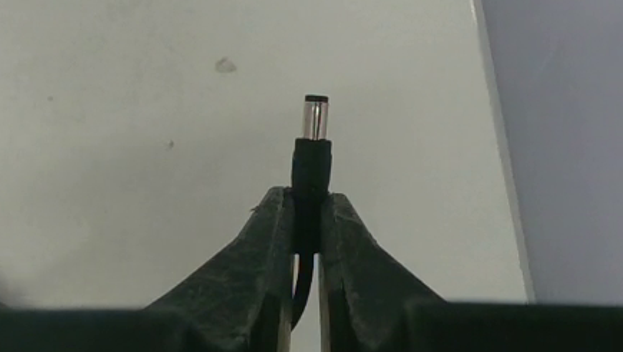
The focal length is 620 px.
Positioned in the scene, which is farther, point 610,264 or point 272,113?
point 610,264

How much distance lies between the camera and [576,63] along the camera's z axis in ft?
1.321

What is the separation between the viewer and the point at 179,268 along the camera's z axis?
0.337 meters

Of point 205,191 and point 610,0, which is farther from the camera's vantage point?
point 610,0

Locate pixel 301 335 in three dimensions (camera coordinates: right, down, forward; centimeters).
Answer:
(-0.6, 9.2, 37.1)

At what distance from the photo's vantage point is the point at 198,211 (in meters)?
0.340

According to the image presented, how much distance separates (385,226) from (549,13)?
0.181 meters

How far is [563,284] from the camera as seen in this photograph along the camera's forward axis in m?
0.460

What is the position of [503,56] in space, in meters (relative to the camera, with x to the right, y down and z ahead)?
(0.138, -0.086, 0.439)

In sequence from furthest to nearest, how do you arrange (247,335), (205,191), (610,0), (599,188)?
(599,188)
(610,0)
(205,191)
(247,335)

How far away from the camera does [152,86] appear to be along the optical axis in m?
0.326

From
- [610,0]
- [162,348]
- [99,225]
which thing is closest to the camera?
[162,348]

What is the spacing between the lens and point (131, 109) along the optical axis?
0.322 metres

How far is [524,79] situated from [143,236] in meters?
0.285

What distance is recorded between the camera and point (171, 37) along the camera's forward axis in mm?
329

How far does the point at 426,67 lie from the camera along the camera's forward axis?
0.401 metres

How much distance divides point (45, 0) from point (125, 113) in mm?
68

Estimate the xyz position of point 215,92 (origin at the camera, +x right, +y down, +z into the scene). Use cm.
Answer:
(-5.3, -4.6, 34.1)

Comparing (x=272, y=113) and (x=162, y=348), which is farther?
(x=272, y=113)

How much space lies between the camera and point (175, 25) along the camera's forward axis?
0.329 metres

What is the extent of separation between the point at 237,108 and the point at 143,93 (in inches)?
2.03

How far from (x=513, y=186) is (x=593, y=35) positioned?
119 mm

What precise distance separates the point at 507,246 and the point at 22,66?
1.073ft
